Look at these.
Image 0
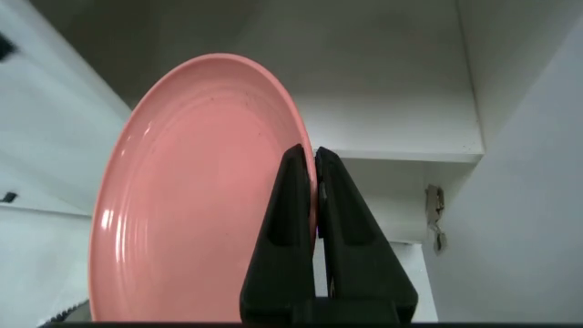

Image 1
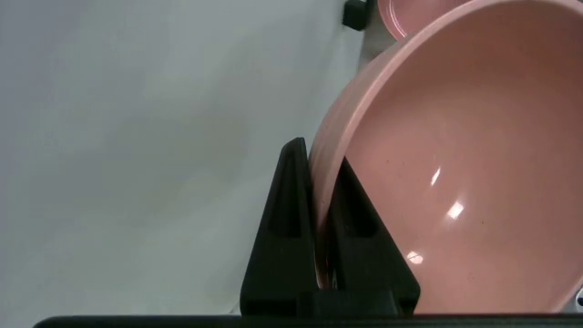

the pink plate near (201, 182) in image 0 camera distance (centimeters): 16
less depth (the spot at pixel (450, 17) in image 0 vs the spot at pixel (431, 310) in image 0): spot at pixel (450, 17) in image 0
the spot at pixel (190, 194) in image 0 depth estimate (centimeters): 17
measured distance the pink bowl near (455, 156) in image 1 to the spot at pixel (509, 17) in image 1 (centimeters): 7
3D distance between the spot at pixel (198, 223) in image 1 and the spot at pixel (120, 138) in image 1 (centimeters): 14
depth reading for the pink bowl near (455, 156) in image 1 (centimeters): 16
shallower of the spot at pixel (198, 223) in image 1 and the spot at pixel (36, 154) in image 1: spot at pixel (36, 154) in image 1
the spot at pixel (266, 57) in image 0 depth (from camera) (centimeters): 41
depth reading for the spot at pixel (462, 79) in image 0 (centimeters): 33
